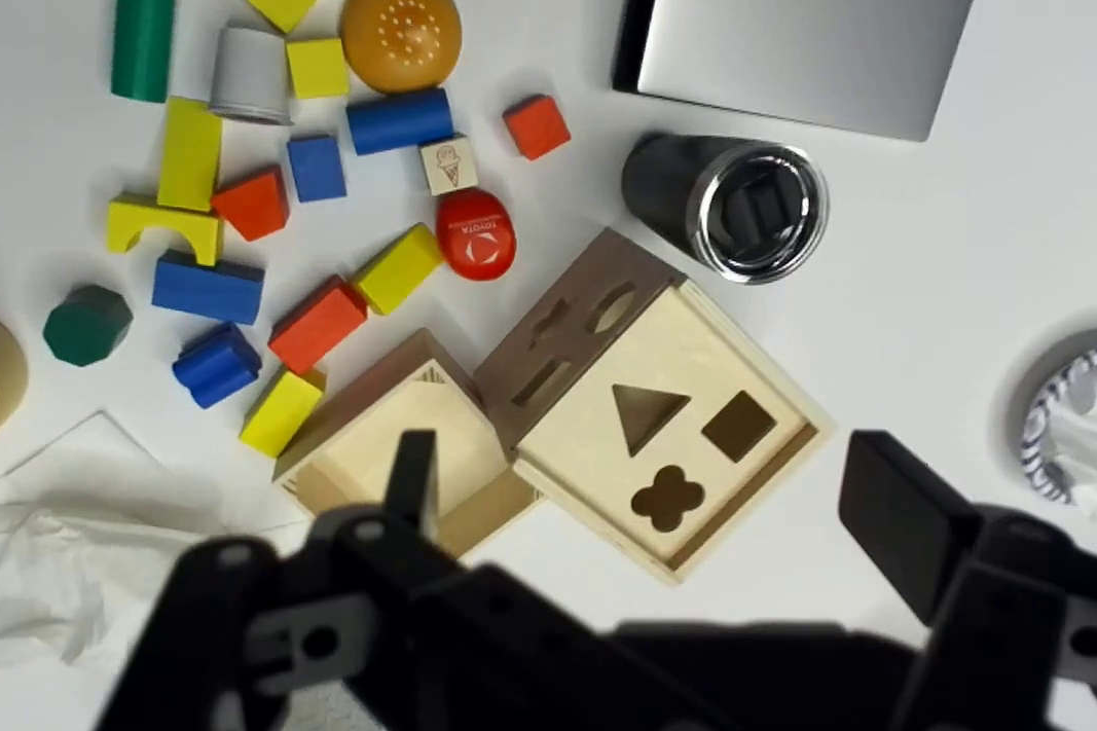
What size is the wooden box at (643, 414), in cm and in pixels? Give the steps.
True size ≈ 18.8 cm
Opposite edges: (532, 310), (746, 511)
Size in the image = √((746 − 532)² + (511 − 310)²) = 294 px
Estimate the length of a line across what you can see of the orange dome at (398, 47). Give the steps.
True size ≈ 6.7 cm
Opposite edges: (344, 47), (460, 47)
Size in the image = 460 − 344 = 116 px
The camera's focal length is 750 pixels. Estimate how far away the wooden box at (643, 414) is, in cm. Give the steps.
Distance = focal length × true size ÷ size in the image = 750 × 18.8 ÷ 294 = 48.0 cm
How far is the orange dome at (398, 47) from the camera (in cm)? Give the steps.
Distance = focal length × true size ÷ size in the image = 750 × 6.7 ÷ 116 = 43.3 cm
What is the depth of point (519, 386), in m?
0.461
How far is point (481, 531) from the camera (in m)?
0.518
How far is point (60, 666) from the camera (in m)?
0.578
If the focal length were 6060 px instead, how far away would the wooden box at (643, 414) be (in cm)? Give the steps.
Distance = focal length × true size ÷ size in the image = 6060 × 18.8 ÷ 294 = 387.5 cm
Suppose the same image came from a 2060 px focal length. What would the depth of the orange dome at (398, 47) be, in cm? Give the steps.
Distance = focal length × true size ÷ size in the image = 2060 × 6.7 ÷ 116 = 119.0 cm
